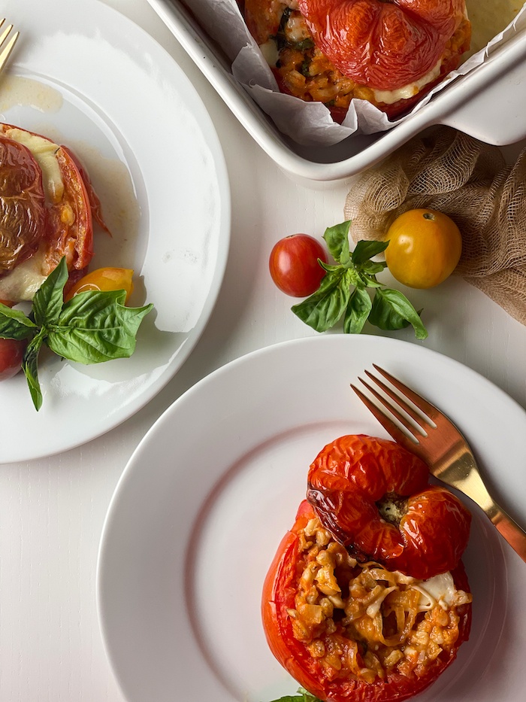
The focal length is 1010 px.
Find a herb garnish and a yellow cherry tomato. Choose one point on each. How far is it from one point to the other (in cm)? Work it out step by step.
Herb garnish: at (355, 290), depth ~ 49.6 cm
Yellow cherry tomato: at (423, 247), depth ~ 48.6 cm
Offset in the image plane ~ 3.7 cm
Depth offset = 49.6 - 48.6 = 1.0 cm
Distance = sqrt(offset in the image plane**2 + depth offset**2) = sqrt(3.7**2 + 1.0**2) = 3.8 cm
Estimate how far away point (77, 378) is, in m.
0.516
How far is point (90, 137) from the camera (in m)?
0.528
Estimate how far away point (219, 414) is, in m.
0.507
